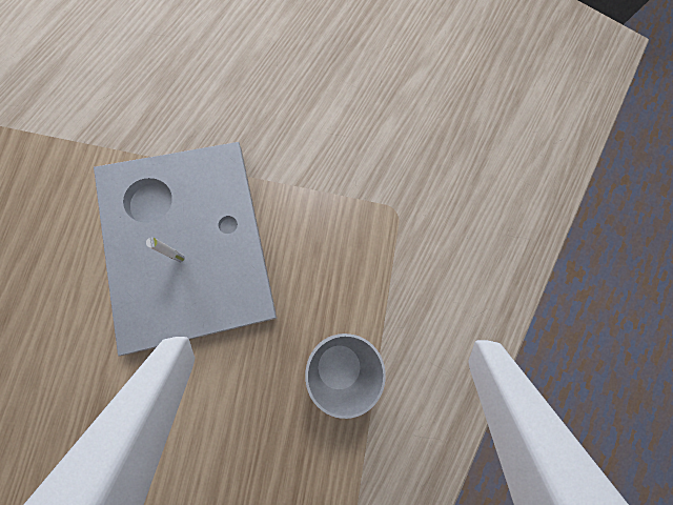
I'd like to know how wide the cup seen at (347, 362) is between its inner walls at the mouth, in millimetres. 45 mm.
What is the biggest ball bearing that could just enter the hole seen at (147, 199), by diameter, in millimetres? 33 mm.
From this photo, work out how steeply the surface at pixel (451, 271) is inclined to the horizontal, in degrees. 0°.
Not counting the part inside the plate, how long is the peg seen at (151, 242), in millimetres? 47 mm.
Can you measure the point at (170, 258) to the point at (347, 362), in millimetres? 143 mm.
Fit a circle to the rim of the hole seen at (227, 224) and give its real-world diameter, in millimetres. 13 mm.
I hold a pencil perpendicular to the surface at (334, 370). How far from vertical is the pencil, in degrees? 0°.
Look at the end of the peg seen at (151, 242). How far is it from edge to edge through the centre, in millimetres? 6 mm.
